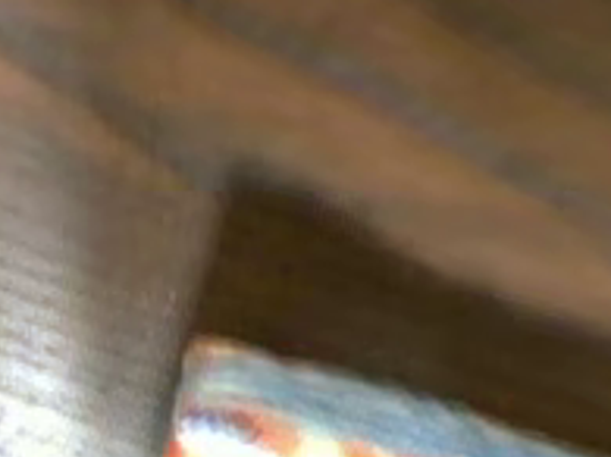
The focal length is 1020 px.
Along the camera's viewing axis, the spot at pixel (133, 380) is 15 cm out.
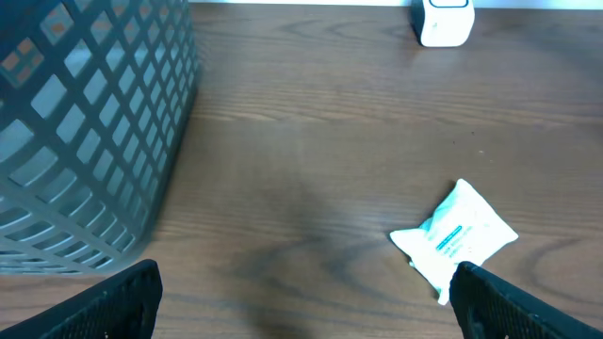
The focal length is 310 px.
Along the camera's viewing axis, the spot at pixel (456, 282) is 9 cm out.
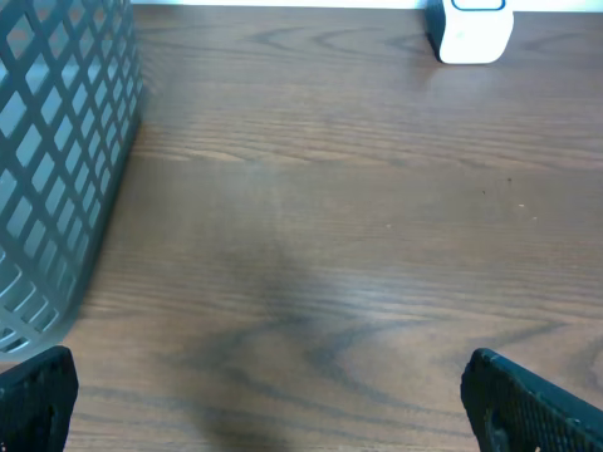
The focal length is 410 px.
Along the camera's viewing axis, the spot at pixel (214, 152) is 45 cm out.
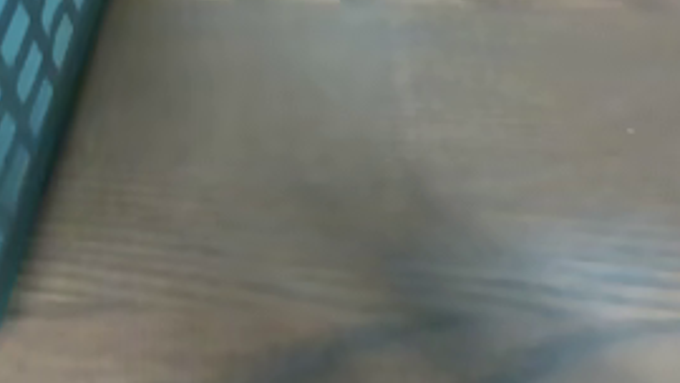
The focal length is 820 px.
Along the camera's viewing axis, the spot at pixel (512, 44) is 43 cm out.
